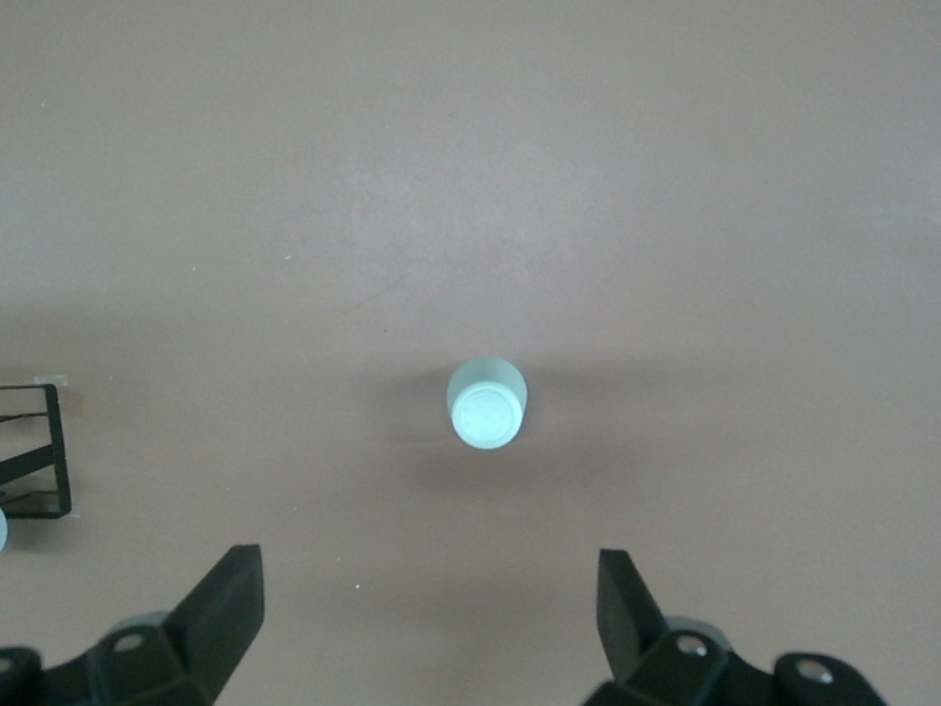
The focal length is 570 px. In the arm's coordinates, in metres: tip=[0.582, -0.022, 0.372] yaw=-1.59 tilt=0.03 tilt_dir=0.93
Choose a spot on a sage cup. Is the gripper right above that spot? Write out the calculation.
Sage cup: pixel (487, 402)
Where the gripper would land: (466, 395)
Offset right in the picture ≈ 0.017 m
Offset up in the picture ≈ -0.007 m
Picture right, in the arm's axes = (cos(yaw), sin(yaw)) = (cos(-1.59), sin(-1.59)) = (-0.019, -1.000)
Picture up, in the arm's axes = (-sin(yaw), cos(yaw)) = (1.000, -0.019)
Move = offset right * picture right + offset up * picture up = 0.017 * (-0.019, -1.000) + (-0.007) * (1.000, -0.019) = (-0.007, -0.017) m
Goal = tip + move = (0.582, -0.022) + (-0.007, -0.017) = (0.575, -0.039) m
Length of the move = sqrt((-0.007)^2 + (-0.017)^2) = 0.018 m
Lined up (within 0.02 m)? 0.018 < 0.02, so yes
